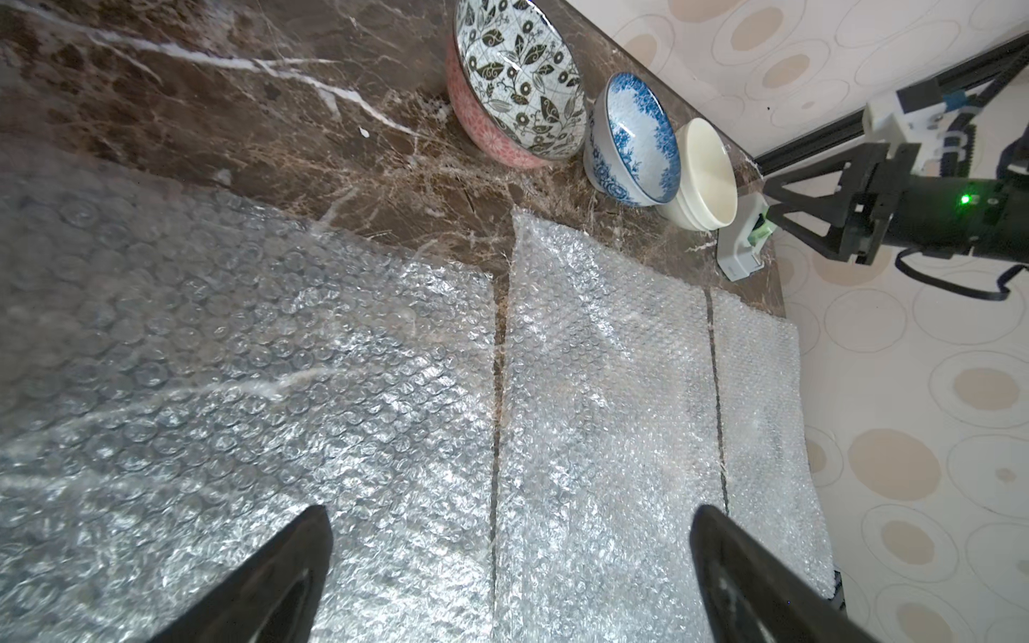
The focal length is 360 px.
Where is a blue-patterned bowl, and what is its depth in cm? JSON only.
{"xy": [627, 172], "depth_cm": 30.2}
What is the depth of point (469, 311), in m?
0.25
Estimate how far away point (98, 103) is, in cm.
15.8
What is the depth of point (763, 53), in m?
0.51
